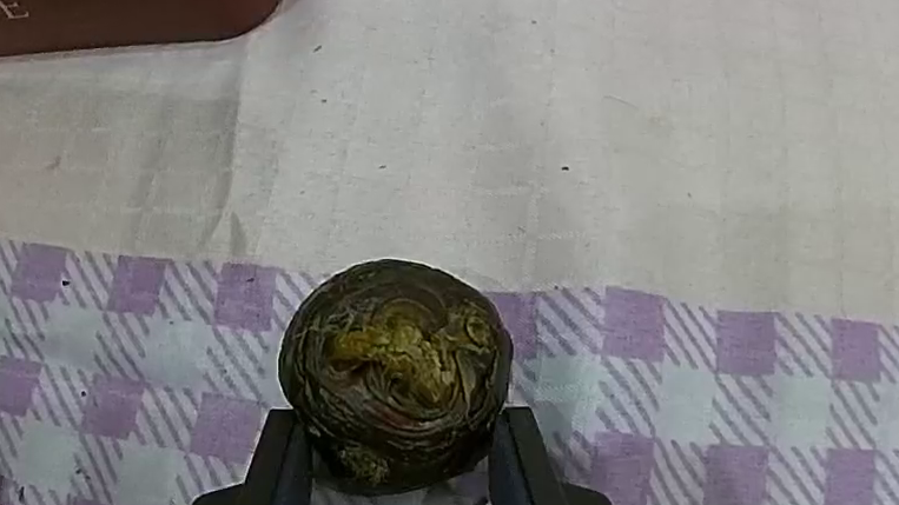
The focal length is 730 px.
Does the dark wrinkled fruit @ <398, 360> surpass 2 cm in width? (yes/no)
Yes.
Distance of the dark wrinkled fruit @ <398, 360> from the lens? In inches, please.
Roughly 4.4 in.
